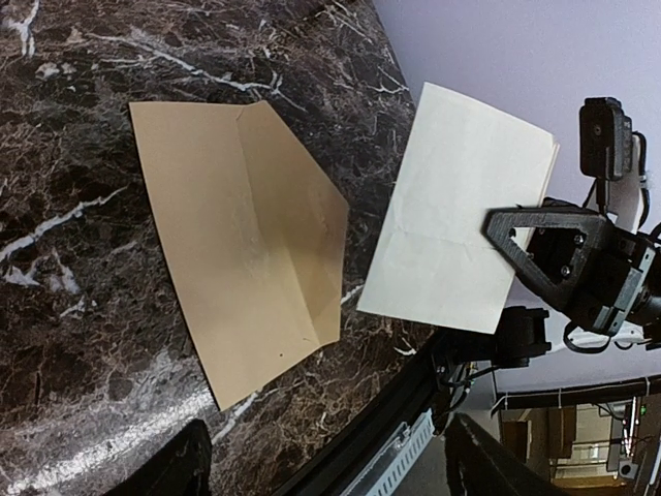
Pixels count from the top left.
Can you confirm the jaws are lined up with the envelope @ (251, 216) to within 4.3 centimetres? Return a boolean.
Answer:
false
Ignoring left-right and up-down, how far ahead of the fingers along the gripper's axis is the envelope @ (251, 216)? (in centimeters) Reply in plain English.
Answer:
For the fingertips to be even with the envelope @ (251, 216), the arm must advance 18.8 centimetres.
